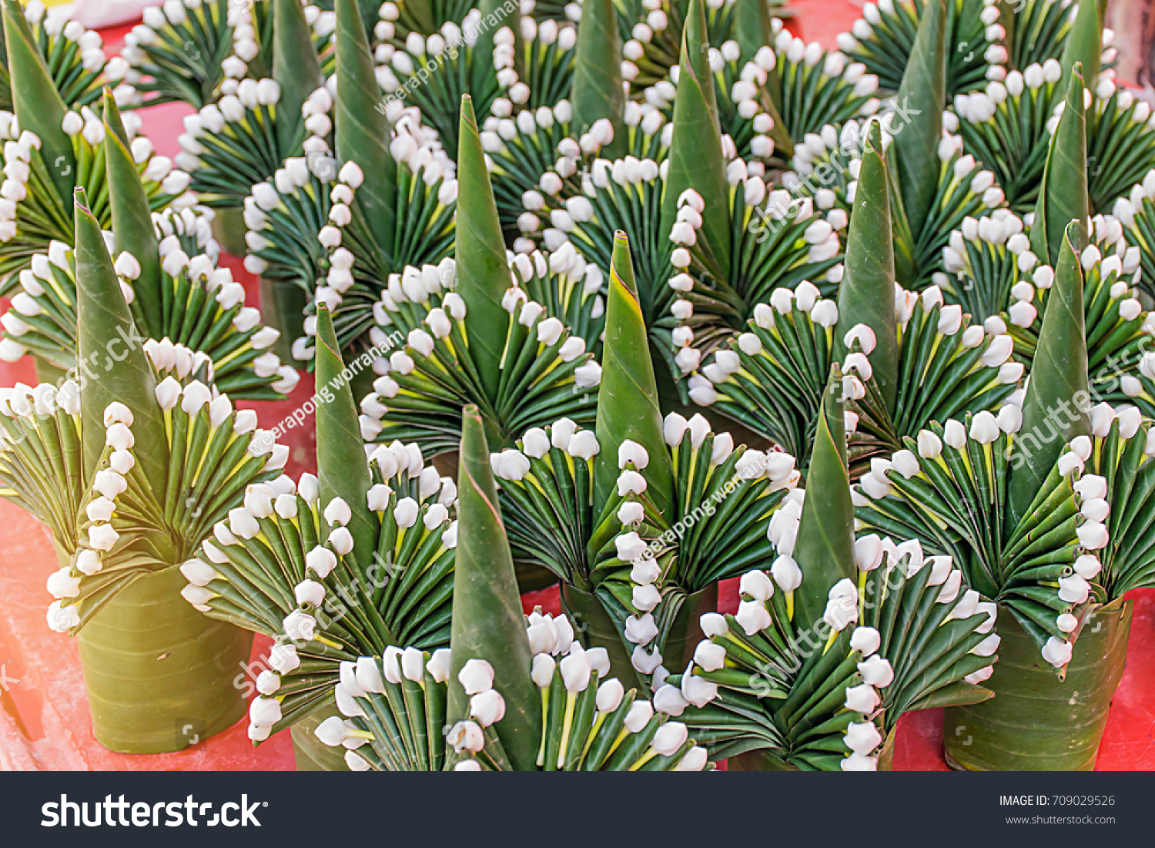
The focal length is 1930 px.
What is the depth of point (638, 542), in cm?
76.5
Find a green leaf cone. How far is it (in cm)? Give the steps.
Pixel: (491, 605)
Edges: (463, 411), (515, 769)
Size in pixels = √((515 − 463)² + (769 − 411)²) = 362 px
True size ≈ 12.5 cm
Depth = focal length × true size / size in pixels = 1930 × 12.5 / 362 = 66.6 cm
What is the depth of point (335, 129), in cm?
98.0
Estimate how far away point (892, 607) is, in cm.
73.9
